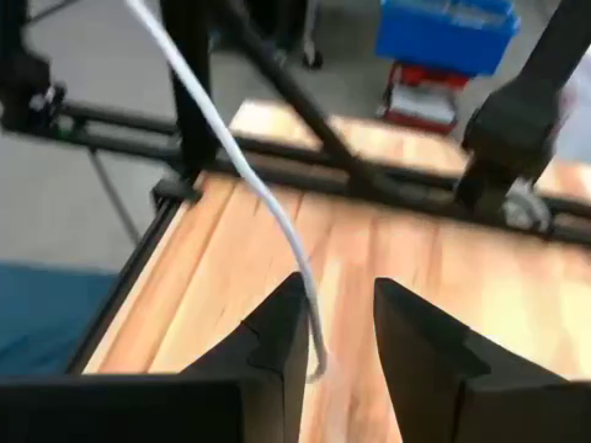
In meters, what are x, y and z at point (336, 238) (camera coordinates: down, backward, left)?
(0.019, -0.465, -0.048)

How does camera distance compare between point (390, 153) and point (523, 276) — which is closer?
point (523, 276)

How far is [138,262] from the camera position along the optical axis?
16.64 inches

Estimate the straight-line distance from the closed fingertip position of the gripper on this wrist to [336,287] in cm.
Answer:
31.4

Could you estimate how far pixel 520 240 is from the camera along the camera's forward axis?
1.580 feet

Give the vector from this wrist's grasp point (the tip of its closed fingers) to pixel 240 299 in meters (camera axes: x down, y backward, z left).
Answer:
(0.059, -0.291, 0.068)

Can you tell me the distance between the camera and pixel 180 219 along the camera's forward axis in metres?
0.468

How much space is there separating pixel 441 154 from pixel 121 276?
0.463 metres

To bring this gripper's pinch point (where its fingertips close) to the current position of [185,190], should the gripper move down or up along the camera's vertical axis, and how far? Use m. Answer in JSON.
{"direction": "up", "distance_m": 0.058}

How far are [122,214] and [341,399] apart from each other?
1.290m

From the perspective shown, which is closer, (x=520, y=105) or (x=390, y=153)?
(x=520, y=105)

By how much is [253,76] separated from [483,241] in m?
1.924

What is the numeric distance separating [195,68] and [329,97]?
5.768 feet

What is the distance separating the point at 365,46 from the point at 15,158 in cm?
200.5

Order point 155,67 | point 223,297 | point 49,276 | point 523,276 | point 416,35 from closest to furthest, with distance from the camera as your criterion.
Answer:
point 223,297 → point 523,276 → point 49,276 → point 416,35 → point 155,67

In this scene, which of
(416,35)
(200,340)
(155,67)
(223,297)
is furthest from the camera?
(155,67)

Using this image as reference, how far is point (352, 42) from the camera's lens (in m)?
2.553

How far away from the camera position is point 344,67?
2.315m

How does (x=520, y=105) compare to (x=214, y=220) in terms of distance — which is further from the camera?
(x=214, y=220)

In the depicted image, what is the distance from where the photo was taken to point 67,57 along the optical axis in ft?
7.204

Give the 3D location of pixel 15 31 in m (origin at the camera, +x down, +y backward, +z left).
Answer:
(-0.219, -0.465, 0.323)

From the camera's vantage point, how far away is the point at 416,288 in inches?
16.66

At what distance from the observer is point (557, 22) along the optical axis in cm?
35.5

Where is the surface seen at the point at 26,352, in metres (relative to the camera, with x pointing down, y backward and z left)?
(0.153, -0.469, 0.315)

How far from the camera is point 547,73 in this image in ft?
1.219

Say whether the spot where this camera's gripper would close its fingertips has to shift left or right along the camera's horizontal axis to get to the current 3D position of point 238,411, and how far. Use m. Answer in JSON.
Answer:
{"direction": "left", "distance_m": 0.018}

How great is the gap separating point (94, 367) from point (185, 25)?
1.065 feet
